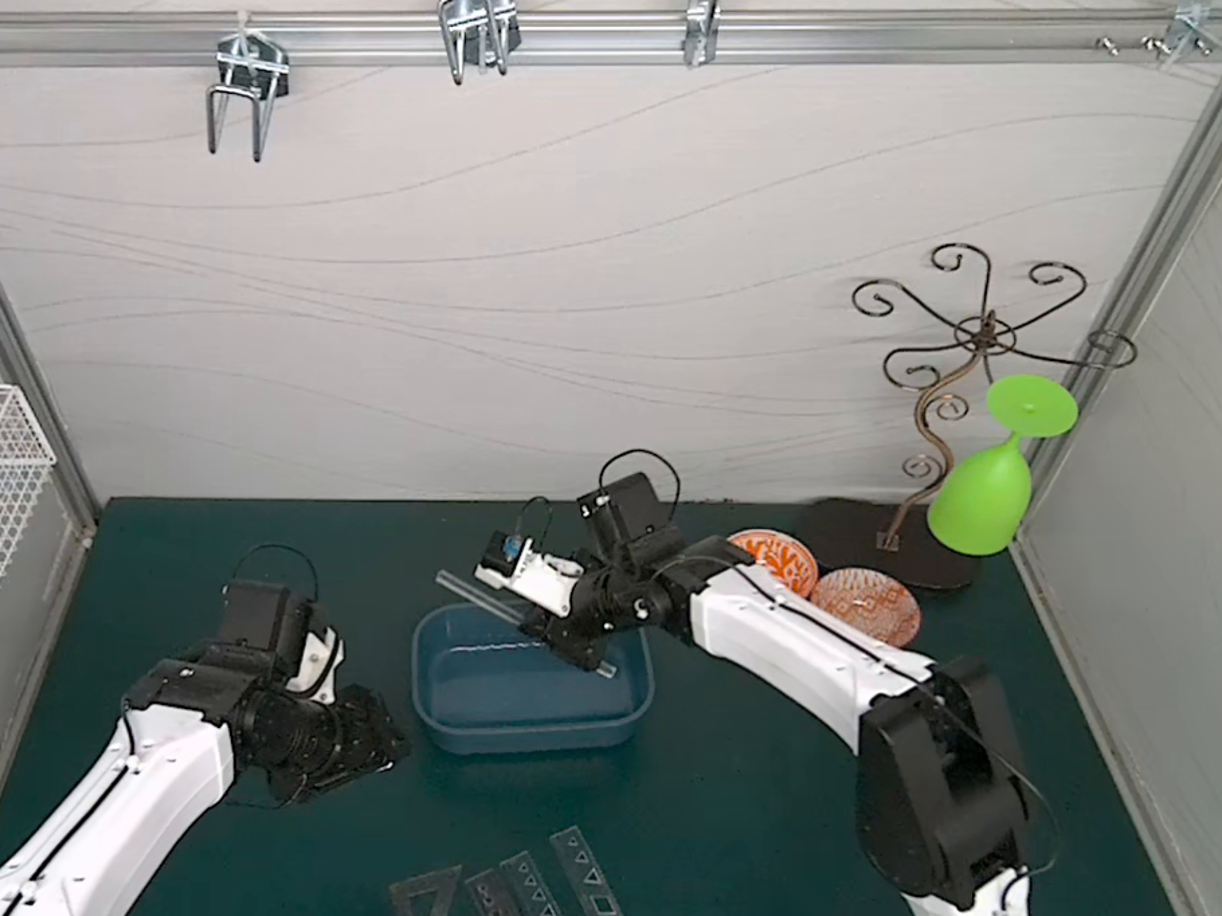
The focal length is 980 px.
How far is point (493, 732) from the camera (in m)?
0.99
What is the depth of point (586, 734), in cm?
99.5
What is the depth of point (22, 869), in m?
0.48
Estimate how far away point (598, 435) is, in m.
1.19
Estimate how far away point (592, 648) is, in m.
0.90
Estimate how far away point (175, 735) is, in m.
0.57
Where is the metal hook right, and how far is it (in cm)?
(1191, 24), 77.5 cm
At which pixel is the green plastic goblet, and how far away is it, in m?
(979, 507), 0.919 m
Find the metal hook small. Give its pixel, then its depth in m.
(700, 47), 0.792 m
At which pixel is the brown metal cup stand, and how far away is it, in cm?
(901, 544), 117.1 cm
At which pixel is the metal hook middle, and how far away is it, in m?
(480, 19), 0.776 m
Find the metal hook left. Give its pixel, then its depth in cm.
(255, 67), 79.4 cm
